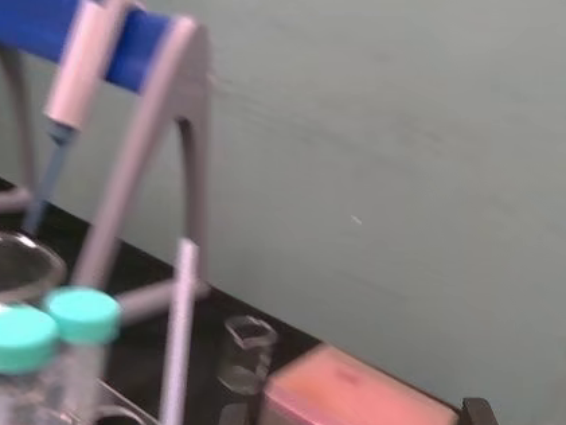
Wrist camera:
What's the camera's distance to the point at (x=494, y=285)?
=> 695 mm
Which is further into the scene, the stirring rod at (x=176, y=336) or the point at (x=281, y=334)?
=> The point at (x=281, y=334)
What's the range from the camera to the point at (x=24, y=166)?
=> 695 mm
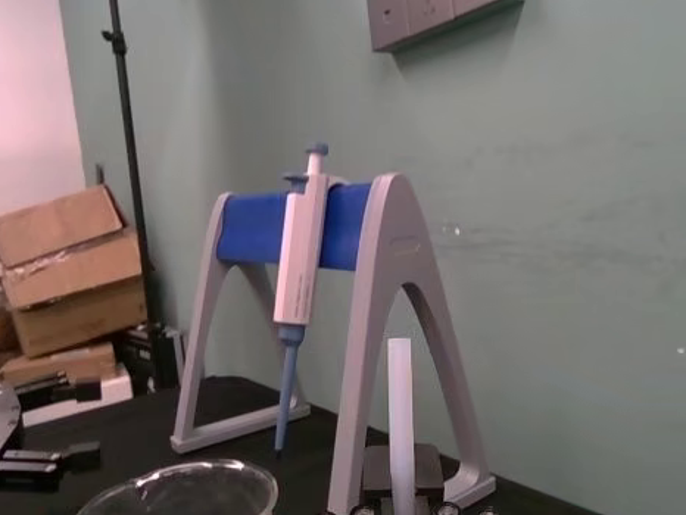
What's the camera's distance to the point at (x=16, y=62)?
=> 2474 mm
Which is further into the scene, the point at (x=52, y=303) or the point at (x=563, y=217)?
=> The point at (x=52, y=303)
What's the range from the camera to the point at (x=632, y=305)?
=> 666 mm
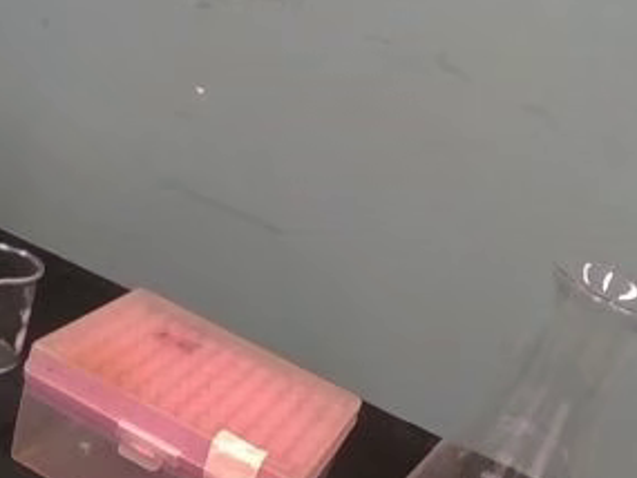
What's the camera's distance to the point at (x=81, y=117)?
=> 796 mm
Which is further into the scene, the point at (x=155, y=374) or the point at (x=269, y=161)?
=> The point at (x=269, y=161)
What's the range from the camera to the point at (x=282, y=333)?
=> 786 mm
